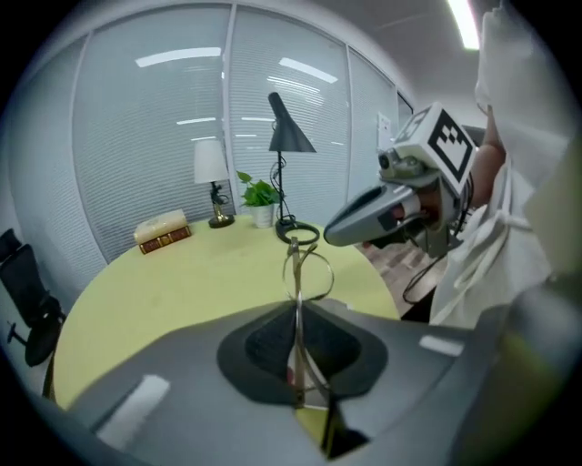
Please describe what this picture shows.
A gripper holds a thin wire-framed object resembling a pair of glasses over a yellow-green table with books, two lamps and a potted plant, while a person in white and a second gripper bearing a black-and-white marker appear on the right.
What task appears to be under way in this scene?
A thin wire-framed object, apparently a pair of glasses, is being handled with grippers above the table.
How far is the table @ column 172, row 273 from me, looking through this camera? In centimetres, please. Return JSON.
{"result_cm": 30.4}
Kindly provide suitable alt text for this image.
Wrist-camera view of a gripper holding a wire-framed object above a yellow-green table with lamps, a plant and books.
